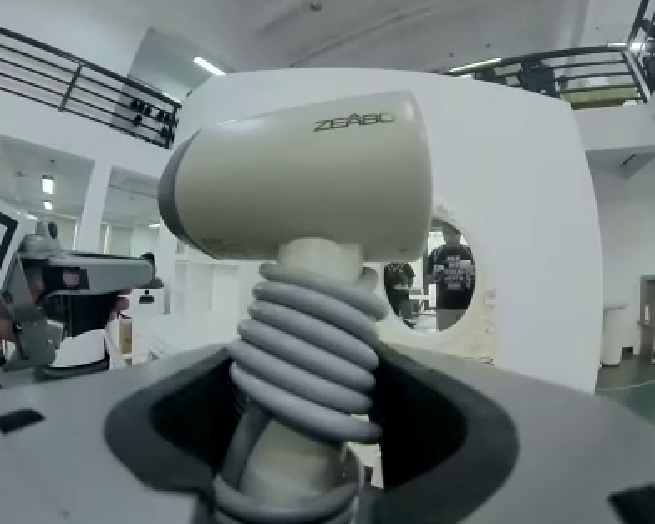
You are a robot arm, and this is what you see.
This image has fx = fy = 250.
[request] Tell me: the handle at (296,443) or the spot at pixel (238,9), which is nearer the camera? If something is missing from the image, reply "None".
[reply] the handle at (296,443)
